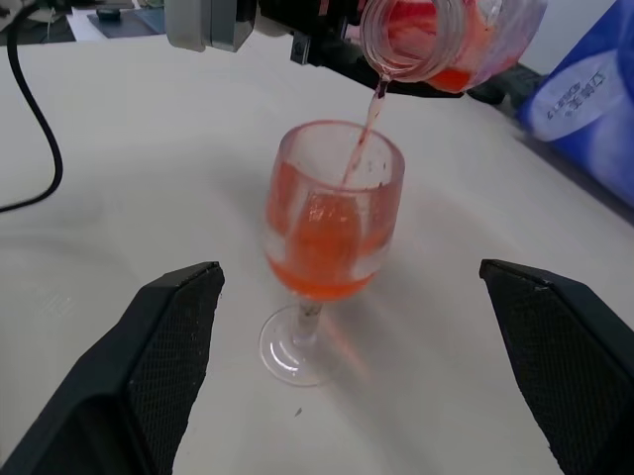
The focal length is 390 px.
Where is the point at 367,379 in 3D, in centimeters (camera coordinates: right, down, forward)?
(3.9, 10.1, 27.6)

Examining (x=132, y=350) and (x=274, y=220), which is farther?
(x=274, y=220)

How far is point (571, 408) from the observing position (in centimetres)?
6.8

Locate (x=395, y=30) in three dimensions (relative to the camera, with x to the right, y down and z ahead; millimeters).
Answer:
(35, -86, 162)

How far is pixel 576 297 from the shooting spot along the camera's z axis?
73 millimetres

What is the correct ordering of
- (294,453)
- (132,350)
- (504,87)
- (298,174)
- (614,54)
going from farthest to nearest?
(504,87) > (614,54) > (294,453) > (298,174) > (132,350)

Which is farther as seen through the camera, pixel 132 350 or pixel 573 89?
pixel 573 89

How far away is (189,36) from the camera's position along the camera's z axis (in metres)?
0.17

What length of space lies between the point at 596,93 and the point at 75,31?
113.1cm

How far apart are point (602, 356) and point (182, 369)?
0.239ft

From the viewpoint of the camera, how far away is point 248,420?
0.815 ft

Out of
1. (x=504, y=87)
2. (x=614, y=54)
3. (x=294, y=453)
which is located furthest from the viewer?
(x=504, y=87)

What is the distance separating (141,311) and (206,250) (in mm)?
273

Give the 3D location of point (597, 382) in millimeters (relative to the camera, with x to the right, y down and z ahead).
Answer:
(46, 24, 62)

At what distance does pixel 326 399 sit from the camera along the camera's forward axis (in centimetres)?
26.3

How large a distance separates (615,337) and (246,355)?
9.66 inches

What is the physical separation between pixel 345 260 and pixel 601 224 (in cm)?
40.1

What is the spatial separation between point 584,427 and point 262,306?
0.26m

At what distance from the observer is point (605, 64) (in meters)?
0.45

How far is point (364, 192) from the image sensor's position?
16.4cm

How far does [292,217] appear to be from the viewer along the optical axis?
0.583 ft

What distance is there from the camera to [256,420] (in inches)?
9.80

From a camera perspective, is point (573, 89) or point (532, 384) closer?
point (532, 384)
